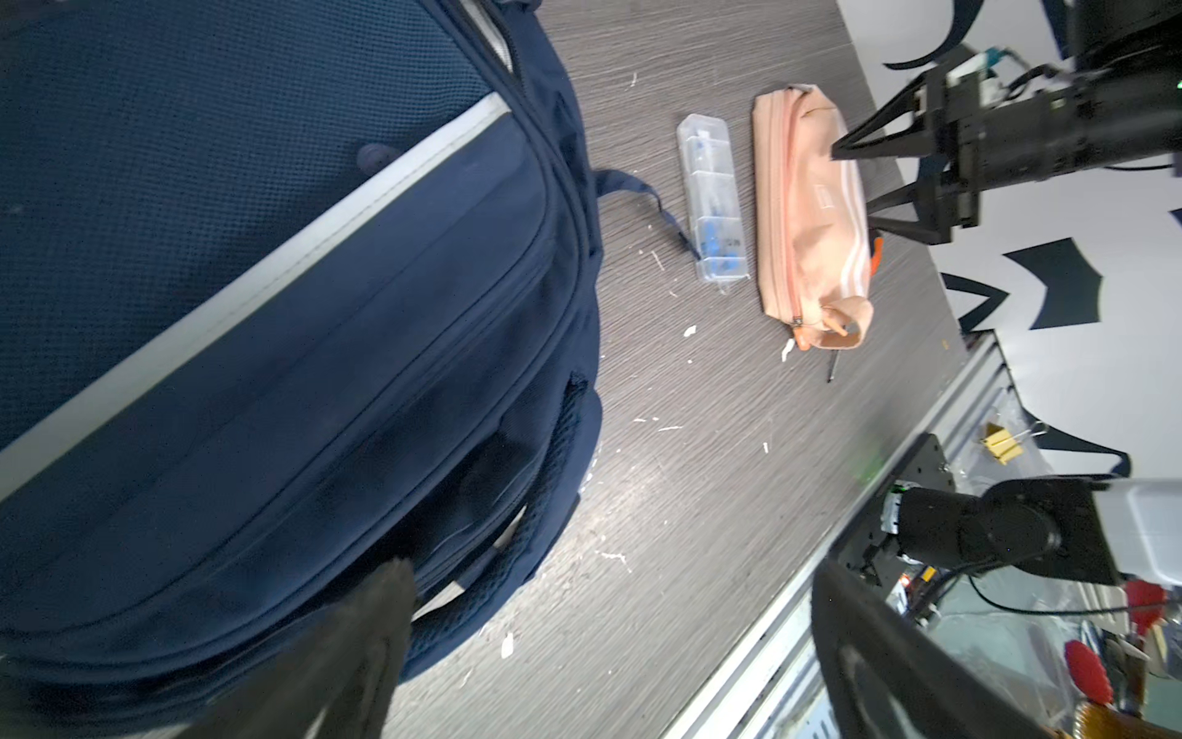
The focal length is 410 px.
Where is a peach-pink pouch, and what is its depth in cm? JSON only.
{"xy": [805, 223], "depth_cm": 37.5}
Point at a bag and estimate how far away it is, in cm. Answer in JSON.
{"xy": [288, 321], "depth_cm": 14.3}
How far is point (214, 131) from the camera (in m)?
0.145
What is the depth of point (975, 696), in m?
0.059
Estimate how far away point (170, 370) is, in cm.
13.0
